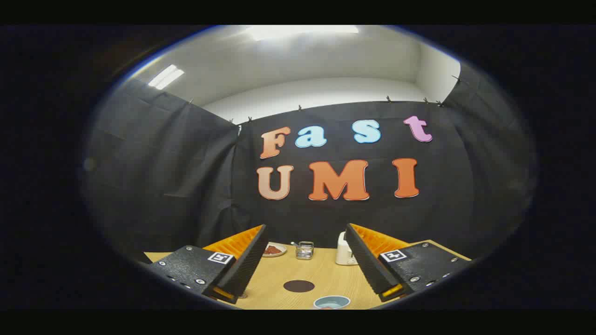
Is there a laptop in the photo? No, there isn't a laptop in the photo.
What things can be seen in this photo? There are two gripper fingers with black-and-white markers, a wooden table with a glass, a white container, a dark round mat and some dishes on it, and colorful letters on a black curtain.
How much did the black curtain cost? The photo can't tell how much the curtain cost.
For this image, determine the depth of the wooden table @ column 274, row 279. roughly 48.0 cm
How far from the camera would you say the spot at column 324, row 188 is? roughly 103.9 cm
